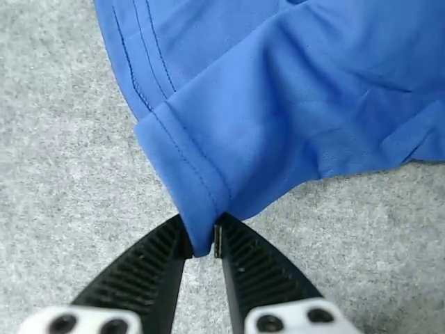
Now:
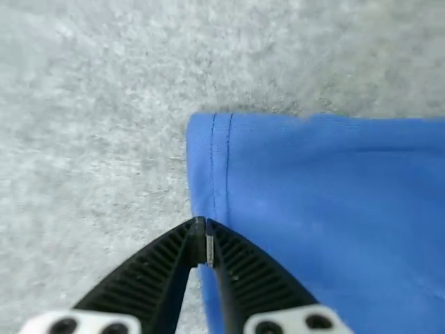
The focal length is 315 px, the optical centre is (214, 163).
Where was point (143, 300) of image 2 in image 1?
on the gripper
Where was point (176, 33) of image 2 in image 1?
out of view
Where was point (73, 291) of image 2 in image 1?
[35, 136]
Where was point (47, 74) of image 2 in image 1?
out of view
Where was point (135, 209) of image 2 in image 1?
[76, 29]
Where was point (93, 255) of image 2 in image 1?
[48, 90]
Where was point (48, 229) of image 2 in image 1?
[10, 68]
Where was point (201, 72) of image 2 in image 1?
out of view
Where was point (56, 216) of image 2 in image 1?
[15, 52]
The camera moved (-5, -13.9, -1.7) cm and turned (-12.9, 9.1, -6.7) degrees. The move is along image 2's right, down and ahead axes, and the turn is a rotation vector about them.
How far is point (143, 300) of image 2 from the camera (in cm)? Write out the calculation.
Same point in image 1: it moves with the camera, so can't triangulate
Depth by eye ≈ 8.3 cm
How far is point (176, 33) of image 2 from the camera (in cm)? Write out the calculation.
Same point in image 1: out of view, so can't triangulate
Depth by eye ≈ 12.2 cm
